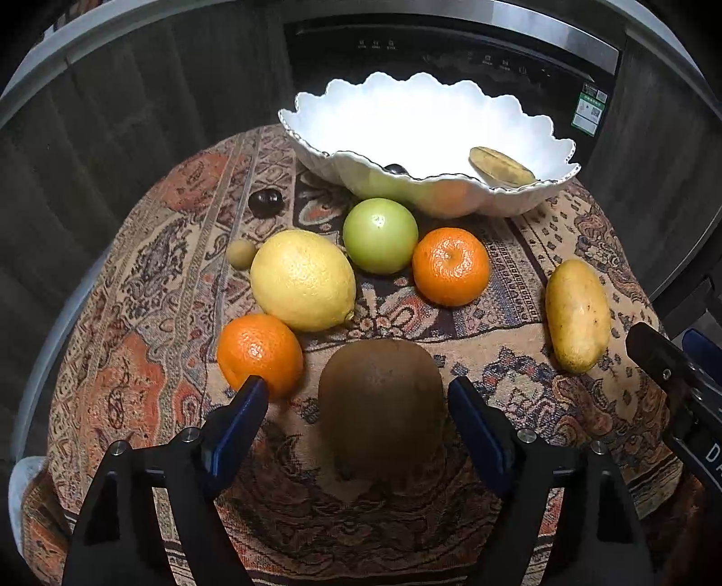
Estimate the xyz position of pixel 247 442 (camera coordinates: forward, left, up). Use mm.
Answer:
(83, 38, -47)

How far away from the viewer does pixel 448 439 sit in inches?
4.97

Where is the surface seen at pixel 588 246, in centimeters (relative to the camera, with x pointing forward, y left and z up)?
(18.9, -21.9, 5.7)

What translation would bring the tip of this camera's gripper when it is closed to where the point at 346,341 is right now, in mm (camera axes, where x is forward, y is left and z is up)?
(28, 5, 15)

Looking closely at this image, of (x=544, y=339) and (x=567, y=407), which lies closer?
(x=567, y=407)

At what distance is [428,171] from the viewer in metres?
0.24

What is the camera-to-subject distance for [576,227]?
202mm

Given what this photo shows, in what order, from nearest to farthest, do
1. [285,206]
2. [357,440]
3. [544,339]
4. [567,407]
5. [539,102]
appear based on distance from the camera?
[357,440]
[567,407]
[544,339]
[285,206]
[539,102]

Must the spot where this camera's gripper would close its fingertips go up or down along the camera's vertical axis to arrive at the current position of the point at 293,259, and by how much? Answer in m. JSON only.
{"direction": "up", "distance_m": 0.058}

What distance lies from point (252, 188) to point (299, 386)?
0.691ft

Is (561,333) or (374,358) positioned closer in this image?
(374,358)

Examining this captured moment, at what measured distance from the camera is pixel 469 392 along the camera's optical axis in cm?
9.5

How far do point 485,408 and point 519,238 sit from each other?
0.17 m

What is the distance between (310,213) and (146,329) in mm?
167

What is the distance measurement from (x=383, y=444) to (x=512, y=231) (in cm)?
19.8

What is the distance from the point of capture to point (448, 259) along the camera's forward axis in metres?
0.15

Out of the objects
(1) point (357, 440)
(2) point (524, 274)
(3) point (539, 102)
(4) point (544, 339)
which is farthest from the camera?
(3) point (539, 102)

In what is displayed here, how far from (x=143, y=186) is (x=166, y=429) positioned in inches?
16.45

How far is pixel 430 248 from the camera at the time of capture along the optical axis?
15.3cm

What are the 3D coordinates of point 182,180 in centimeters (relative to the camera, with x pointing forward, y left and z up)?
(28.5, 22.9, 16.6)

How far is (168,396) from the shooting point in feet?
0.47

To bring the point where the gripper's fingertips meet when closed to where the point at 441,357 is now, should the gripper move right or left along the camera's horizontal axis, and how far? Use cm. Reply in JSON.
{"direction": "right", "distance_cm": 4.9}

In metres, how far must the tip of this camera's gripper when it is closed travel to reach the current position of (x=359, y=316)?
0.05

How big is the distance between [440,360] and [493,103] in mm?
327

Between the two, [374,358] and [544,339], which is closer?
[374,358]

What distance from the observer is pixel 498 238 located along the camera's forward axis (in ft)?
0.65

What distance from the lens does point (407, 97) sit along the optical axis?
0.28m
